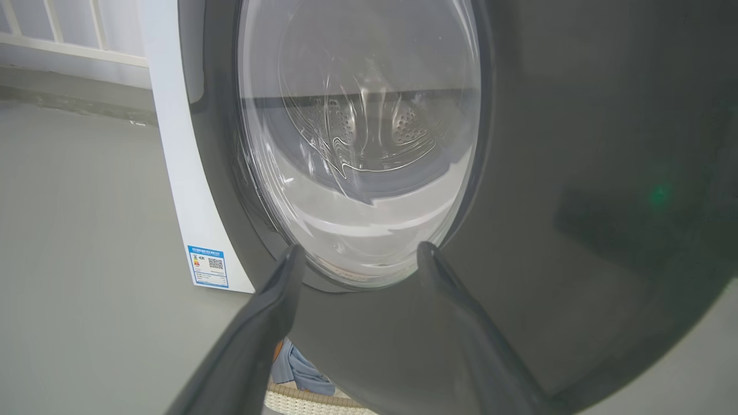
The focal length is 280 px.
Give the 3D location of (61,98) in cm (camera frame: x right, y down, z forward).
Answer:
(-112.2, -37.2, 98.3)

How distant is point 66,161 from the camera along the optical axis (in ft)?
2.67

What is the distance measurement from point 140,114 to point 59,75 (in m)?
0.42

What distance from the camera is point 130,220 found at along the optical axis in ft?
2.29

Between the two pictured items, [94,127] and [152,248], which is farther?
[94,127]

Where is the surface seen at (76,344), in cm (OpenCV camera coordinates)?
(-48.9, 24.3, 45.0)

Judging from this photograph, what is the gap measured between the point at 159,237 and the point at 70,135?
2.149 feet

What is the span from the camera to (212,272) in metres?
0.55

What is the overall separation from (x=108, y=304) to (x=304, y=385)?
0.41 meters

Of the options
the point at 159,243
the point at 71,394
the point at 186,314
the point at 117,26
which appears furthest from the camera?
the point at 117,26

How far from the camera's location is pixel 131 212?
720 mm

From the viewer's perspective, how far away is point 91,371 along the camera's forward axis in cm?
42.5

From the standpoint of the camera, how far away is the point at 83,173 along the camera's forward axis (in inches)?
31.37

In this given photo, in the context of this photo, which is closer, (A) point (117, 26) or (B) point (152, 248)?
(B) point (152, 248)

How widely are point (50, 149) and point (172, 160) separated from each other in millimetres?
827

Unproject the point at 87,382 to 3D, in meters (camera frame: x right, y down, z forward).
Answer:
(-0.433, 0.282, 0.412)

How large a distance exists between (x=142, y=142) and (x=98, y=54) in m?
0.37

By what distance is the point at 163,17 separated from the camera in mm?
326

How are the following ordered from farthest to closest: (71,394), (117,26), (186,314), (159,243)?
(117,26) → (159,243) → (186,314) → (71,394)

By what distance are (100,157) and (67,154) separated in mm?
90

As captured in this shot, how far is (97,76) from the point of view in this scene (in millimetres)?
1090

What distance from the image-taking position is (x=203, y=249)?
0.52 m
